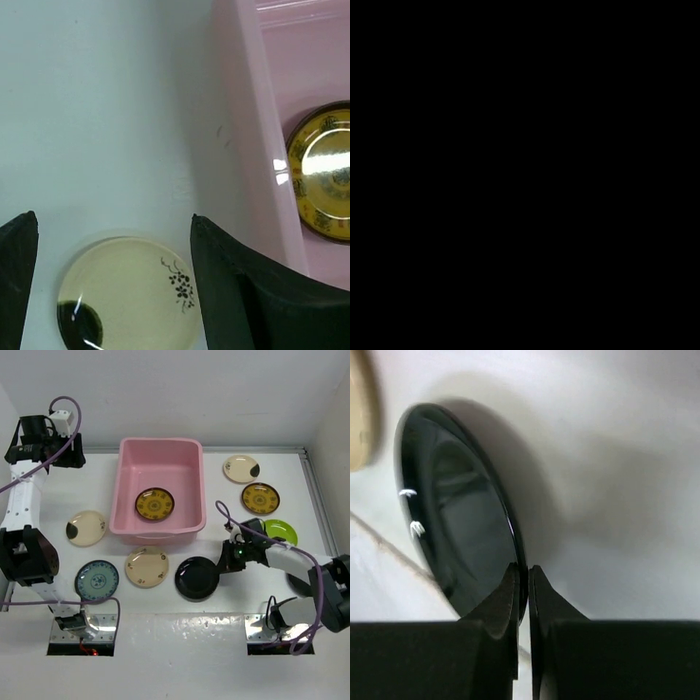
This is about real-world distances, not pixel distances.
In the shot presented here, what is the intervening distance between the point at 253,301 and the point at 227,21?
11.01 inches

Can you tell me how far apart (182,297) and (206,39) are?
284mm

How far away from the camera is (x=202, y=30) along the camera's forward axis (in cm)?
41.9

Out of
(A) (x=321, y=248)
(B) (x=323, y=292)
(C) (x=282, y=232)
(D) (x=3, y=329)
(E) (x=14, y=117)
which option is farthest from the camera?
(A) (x=321, y=248)

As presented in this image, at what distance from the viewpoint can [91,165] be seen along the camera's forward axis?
1.299 feet

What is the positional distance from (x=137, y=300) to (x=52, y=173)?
165 millimetres

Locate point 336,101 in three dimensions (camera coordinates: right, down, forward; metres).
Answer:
(0.177, -0.082, 0.432)

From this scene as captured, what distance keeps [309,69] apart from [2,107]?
34.1 cm

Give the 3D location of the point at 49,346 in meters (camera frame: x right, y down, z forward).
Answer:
(-0.134, 0.184, 0.382)

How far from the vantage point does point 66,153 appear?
393 mm

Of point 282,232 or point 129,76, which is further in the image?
point 129,76

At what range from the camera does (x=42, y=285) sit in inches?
15.09

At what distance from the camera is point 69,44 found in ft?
1.306

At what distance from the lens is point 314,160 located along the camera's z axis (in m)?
0.410

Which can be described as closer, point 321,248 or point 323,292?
point 323,292

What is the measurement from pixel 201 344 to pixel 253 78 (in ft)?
0.936

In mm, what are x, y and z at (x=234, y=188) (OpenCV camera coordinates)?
(64, 15, 416)

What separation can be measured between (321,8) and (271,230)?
271 millimetres

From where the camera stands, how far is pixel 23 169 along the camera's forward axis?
385 mm

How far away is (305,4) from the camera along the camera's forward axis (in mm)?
430

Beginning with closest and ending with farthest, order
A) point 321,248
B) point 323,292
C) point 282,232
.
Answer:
point 323,292, point 282,232, point 321,248

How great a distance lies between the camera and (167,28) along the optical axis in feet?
1.357
